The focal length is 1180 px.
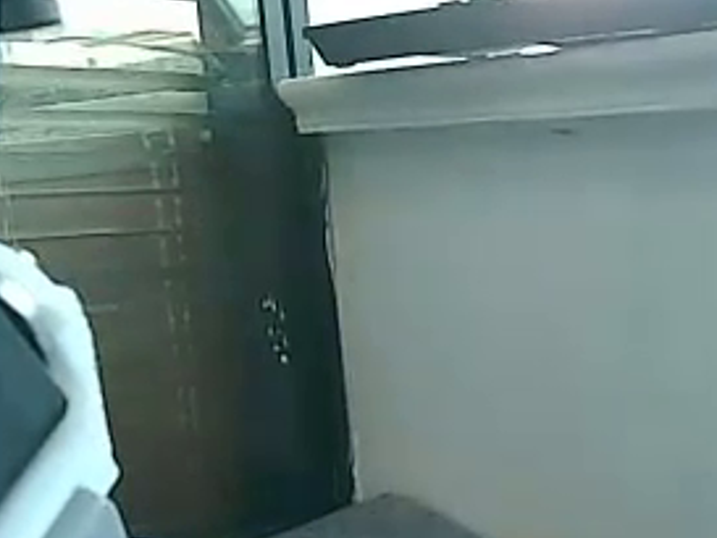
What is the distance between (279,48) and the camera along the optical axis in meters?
0.744

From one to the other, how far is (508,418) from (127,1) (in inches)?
12.72

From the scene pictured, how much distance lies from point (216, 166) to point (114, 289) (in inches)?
3.86

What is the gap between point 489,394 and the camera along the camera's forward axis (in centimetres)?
65.7

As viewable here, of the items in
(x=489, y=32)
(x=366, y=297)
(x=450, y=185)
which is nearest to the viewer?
(x=489, y=32)

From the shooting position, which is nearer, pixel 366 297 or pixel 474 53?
pixel 474 53

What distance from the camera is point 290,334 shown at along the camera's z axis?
0.762m

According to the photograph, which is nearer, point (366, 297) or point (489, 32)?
point (489, 32)

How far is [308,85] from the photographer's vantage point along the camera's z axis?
0.705 m

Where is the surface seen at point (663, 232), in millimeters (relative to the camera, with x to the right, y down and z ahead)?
(140, -17, 537)

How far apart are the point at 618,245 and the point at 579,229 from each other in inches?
1.02

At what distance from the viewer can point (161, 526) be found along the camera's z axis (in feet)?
2.427

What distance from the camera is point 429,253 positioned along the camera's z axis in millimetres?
677

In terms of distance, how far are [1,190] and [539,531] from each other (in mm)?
352

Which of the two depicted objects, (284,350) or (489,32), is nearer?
(489,32)

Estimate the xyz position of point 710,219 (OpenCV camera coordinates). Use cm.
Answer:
(15.5, -2.3, 51.4)

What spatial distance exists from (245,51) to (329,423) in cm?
23.9

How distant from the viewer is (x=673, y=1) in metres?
0.471

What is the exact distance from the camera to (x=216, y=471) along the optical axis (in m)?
0.755

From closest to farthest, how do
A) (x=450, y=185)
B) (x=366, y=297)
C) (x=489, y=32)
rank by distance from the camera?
1. (x=489, y=32)
2. (x=450, y=185)
3. (x=366, y=297)

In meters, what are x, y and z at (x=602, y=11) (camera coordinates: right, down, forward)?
(0.103, -0.108, 0.504)

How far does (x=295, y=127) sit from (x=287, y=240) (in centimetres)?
7.0

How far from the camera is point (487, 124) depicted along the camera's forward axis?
617mm
